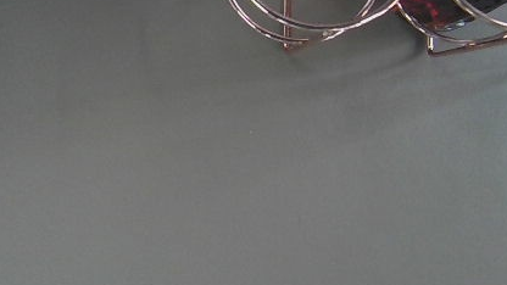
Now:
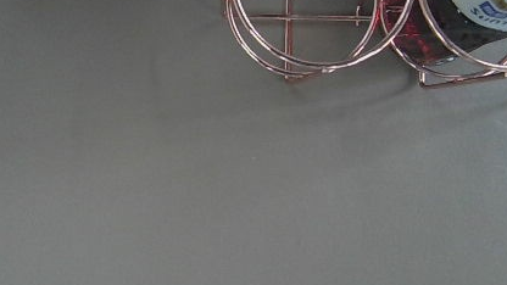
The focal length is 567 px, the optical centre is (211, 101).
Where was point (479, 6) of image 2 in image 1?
out of view
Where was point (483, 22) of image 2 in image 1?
out of view
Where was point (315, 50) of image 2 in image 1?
[315, 17]
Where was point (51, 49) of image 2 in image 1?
[35, 19]
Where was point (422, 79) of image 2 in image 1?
[430, 46]
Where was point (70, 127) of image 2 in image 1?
[56, 102]
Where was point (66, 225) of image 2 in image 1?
[54, 205]
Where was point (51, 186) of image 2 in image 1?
[38, 165]
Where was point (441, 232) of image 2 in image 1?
[450, 207]
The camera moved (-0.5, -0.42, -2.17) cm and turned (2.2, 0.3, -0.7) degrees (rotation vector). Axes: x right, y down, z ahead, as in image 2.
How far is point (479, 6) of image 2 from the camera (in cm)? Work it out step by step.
In image 1: out of view, so can't triangulate
Depth by eye ≈ 25.1 cm
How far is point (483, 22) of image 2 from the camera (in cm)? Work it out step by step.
In image 1: out of view, so can't triangulate
Depth by eye ≈ 26.1 cm
